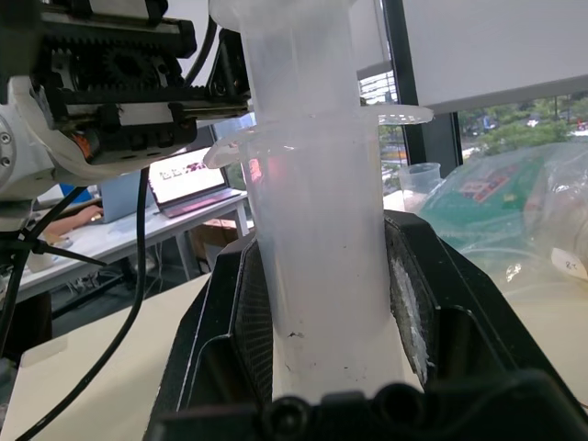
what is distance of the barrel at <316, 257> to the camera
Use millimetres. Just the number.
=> 80
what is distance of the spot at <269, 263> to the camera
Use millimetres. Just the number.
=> 86
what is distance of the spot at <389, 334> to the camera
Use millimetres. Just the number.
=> 91
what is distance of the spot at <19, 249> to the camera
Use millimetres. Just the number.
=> 231
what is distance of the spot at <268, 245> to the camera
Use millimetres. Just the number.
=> 85
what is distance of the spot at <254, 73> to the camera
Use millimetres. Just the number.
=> 84
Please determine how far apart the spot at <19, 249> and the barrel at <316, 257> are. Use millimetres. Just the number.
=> 234
